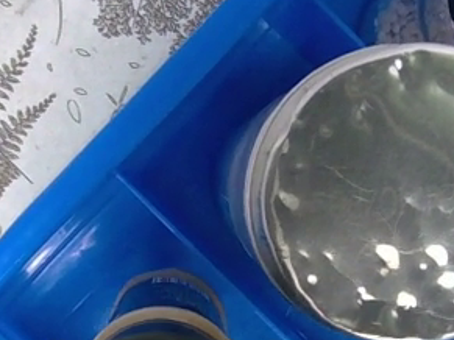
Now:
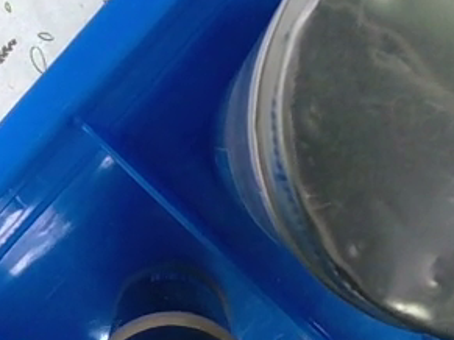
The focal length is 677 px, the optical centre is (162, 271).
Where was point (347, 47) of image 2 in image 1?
[305, 161]
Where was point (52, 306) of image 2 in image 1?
[81, 313]
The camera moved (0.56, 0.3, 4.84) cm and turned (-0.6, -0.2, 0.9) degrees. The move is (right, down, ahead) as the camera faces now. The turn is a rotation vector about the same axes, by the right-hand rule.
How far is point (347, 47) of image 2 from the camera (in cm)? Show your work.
In image 1: (305, 161)
Lens distortion: small
With the camera's turn undone = (305, 161) rotated by (0.6, 0.2, -0.9) degrees = (306, 151)
Shift in y = 151 - 47 = 104 px
Pixels from centre = 151 - 271 = -120 px
Depth = (focal length * move down - pixels from centre * move ahead) / shift = (677 * 0.3 - (-120) * 4.84) / 104 = (203.1 - (-580.8)) / 104 = 783.9 / 104 = 7.5 cm
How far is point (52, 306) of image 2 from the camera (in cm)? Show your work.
In image 1: (81, 313)
Lens distortion: small
With the camera's turn undone = (81, 313) rotated by (0.6, 0.2, -0.9) degrees = (84, 307)
Shift in x = 84 - 52 = 32 px
Pixels from centre = 84 - 162 = -78 px
Depth = (focal length * move right - pixels from centre * move ahead) / shift = (677 * 0.56 - (-78) * 4.84) / 32 = (379.12 - (-377.52)) / 32 = 756.64 / 32 = 23.6 cm
